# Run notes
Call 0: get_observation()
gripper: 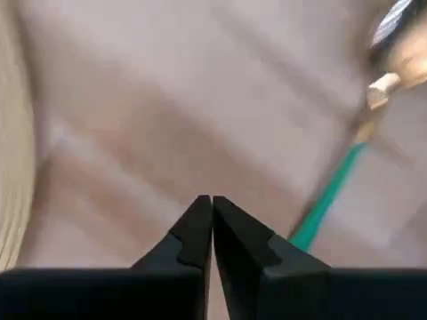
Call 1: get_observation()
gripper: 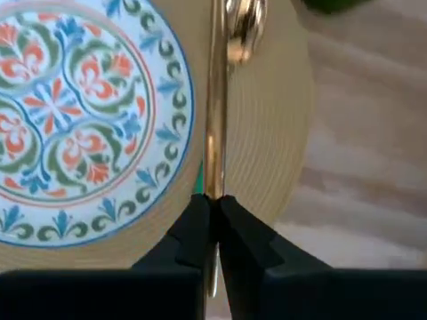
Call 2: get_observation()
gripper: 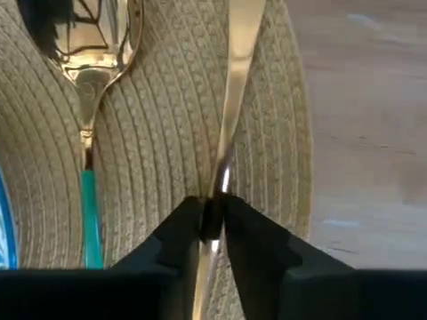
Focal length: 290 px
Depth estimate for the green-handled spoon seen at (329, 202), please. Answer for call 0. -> I'd estimate 6.1 inches.
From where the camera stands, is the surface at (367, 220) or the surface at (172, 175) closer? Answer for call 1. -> The surface at (172, 175), I think.
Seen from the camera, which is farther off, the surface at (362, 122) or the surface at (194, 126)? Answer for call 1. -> Probably the surface at (362, 122).
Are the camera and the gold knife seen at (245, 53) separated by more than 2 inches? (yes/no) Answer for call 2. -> Yes.
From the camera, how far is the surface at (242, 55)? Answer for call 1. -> Approximately 8.9 inches.
